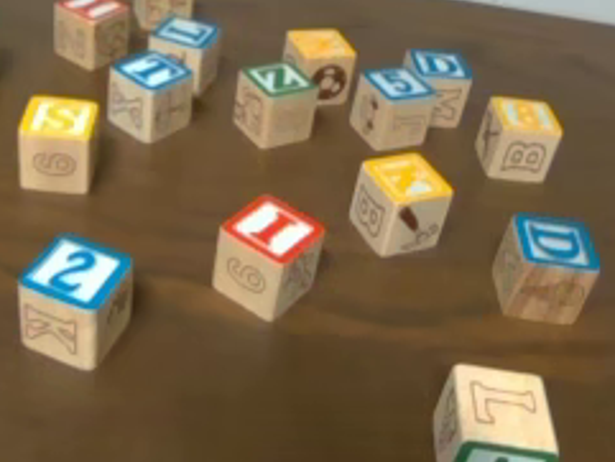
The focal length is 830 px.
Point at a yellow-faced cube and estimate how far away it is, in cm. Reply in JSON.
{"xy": [62, 118], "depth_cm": 35.4}
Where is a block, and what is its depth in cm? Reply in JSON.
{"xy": [271, 236], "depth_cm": 31.2}
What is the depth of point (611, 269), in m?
0.37
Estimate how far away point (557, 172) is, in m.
0.43
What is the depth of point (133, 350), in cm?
29.8
